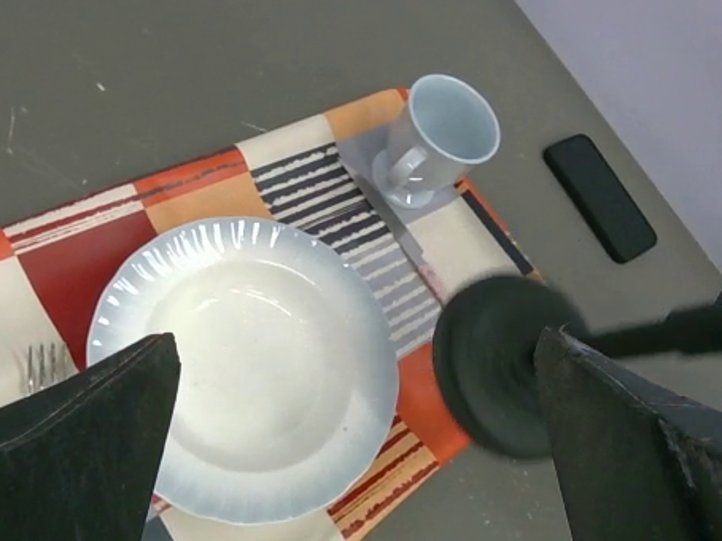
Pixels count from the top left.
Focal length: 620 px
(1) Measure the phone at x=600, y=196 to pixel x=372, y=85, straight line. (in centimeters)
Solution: 27.7
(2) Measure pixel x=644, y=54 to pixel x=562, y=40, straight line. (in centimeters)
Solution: 11.6
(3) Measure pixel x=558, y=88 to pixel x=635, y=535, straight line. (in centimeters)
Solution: 73.3
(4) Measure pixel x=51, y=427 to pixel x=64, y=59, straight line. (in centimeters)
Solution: 48.1
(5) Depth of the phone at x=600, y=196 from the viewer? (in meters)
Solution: 0.680
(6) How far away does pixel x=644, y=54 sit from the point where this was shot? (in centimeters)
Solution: 77.0
